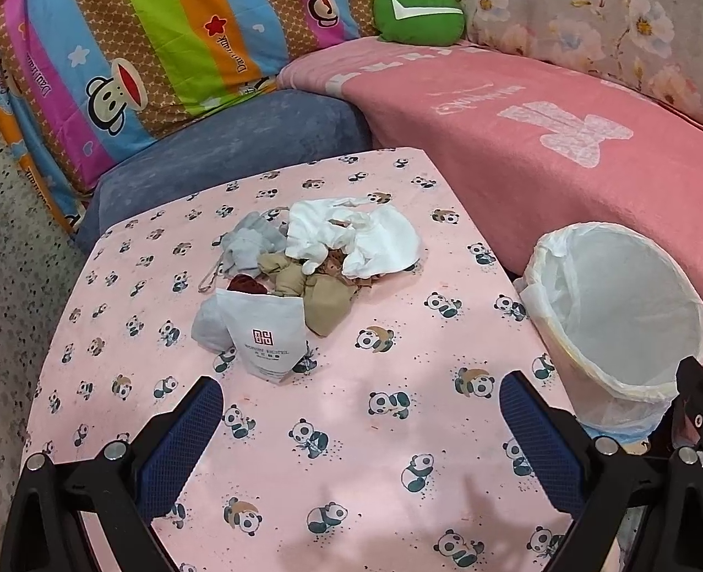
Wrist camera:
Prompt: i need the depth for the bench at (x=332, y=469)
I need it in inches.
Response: 9.6 in

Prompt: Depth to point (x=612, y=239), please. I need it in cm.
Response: 35.0 cm

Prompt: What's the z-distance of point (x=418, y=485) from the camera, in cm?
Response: 22.4 cm

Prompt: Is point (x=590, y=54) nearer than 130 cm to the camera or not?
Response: yes

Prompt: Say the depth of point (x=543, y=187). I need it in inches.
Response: 17.3 in

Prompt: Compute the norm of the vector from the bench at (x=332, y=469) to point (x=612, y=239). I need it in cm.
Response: 43.1 cm

